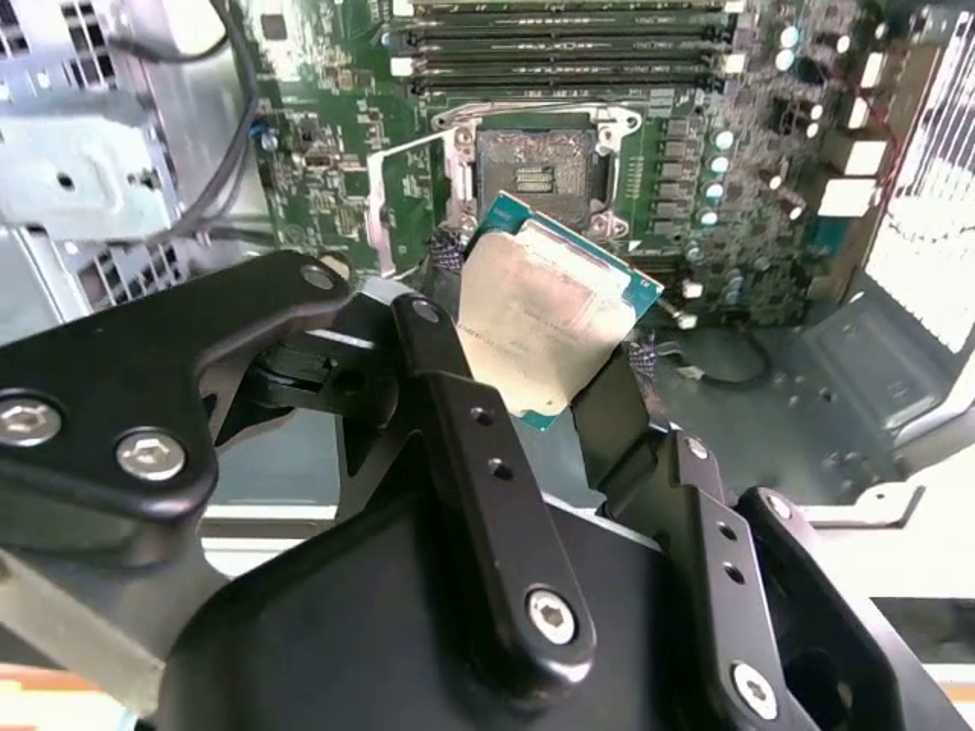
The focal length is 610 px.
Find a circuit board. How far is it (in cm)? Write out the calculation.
Position in the image: (658, 125)
Edges: (259, 162), (818, 162)
Size in the image = 818 - 259 = 559 px
Actual size ~ 28.4 cm
Depth = focal length * actual size / size in the image = 610 * 28.4 / 559 = 31.0 cm
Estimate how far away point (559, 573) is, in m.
0.067
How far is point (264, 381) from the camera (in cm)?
10.0
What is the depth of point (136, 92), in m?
0.304
